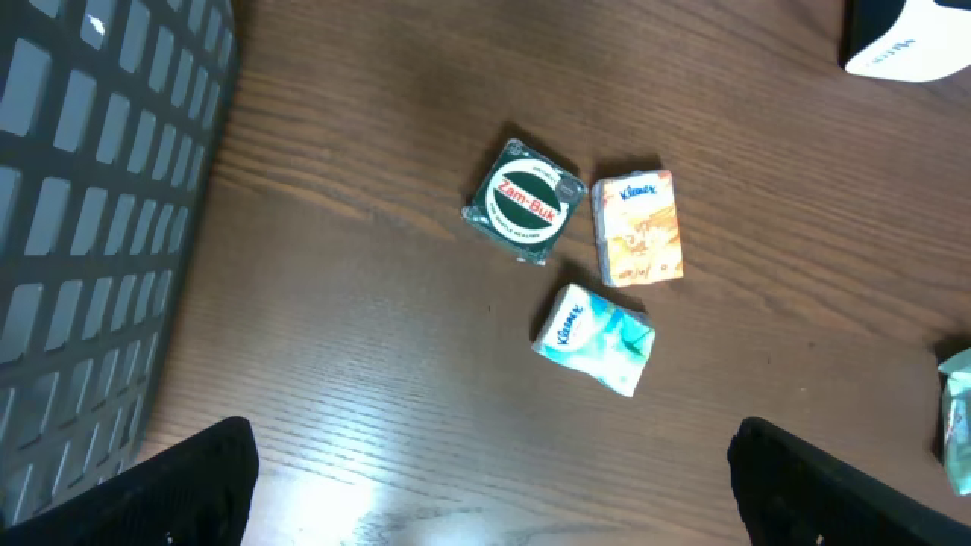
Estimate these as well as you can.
how far forward along the gripper's pointing direction is the small teal Kleenex pack @ 595,338 relative to the finger tips
In meters, please. About 0.200 metres
To point my fingers straight at the grey lattice basket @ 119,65, up or down in my image? Up
Give the lateral move that would center the gripper on the grey lattice basket. In meters, please. Left by 0.135 metres
Is the tool tip left of the small teal Kleenex pack @ 595,338? Answer yes or no. Yes
